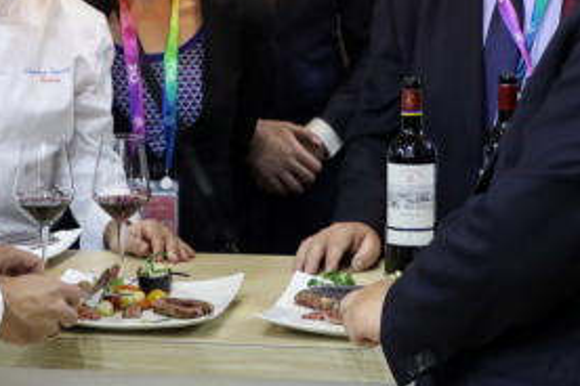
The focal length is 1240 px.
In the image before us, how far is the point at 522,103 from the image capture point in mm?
1294

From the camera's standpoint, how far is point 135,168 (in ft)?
5.97

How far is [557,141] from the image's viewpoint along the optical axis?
1197 mm

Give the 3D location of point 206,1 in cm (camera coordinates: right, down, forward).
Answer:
(-19, -45, 287)

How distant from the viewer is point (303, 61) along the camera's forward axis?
3361mm

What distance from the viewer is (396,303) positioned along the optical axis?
4.48ft

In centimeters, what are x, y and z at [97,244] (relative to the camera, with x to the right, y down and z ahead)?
(-37, 10, 239)

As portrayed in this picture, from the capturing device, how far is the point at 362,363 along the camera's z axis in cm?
167

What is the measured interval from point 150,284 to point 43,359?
0.21m

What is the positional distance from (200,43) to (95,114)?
0.40 meters

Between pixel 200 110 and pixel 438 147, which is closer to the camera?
pixel 438 147

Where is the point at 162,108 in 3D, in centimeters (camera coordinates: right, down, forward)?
(-29, -19, 278)

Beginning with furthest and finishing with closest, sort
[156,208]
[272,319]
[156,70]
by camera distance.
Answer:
[156,70] > [156,208] > [272,319]

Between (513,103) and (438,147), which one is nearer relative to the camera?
(513,103)

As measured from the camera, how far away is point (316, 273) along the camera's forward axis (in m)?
2.01

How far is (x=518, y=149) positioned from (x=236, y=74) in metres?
1.66

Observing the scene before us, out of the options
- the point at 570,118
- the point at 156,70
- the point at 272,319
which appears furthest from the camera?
the point at 156,70

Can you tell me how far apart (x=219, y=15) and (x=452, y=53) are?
726mm

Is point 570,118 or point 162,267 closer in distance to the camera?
point 570,118

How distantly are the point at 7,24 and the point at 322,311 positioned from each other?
108cm

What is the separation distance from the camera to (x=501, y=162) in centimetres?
131

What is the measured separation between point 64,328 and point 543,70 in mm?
779

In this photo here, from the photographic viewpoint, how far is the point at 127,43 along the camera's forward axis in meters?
2.74
